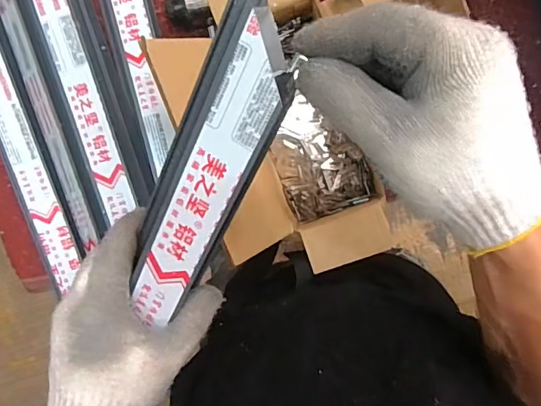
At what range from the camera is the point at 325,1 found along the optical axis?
0.504 metres

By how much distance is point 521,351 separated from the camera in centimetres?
30.5

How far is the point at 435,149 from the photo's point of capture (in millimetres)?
228

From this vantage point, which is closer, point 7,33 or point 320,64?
point 320,64

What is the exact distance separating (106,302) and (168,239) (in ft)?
0.193

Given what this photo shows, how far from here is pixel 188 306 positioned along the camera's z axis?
1.100 ft

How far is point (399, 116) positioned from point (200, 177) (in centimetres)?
12.1

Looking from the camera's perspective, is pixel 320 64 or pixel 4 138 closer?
pixel 320 64

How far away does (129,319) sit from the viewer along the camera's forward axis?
0.322 m

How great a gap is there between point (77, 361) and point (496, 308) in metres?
0.273

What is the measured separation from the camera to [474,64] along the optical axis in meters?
0.220

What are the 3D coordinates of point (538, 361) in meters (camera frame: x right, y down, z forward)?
(0.177, 0.104, 0.301)

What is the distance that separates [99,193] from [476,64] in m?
0.378

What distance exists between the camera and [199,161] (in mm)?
282

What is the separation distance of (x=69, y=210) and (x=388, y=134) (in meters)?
0.401

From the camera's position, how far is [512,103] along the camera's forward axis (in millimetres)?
237

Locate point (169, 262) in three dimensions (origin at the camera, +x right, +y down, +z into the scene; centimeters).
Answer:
(-6.7, 4.0, 31.5)

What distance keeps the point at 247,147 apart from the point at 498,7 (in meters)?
0.390

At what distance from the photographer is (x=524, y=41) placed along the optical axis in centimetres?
51.2

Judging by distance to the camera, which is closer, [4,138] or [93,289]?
[93,289]

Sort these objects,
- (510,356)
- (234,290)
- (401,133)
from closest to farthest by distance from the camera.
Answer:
(401,133) → (510,356) → (234,290)

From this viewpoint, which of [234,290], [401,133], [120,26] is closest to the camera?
[401,133]

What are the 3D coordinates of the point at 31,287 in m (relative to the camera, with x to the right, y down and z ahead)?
(-0.275, 0.097, 0.552)
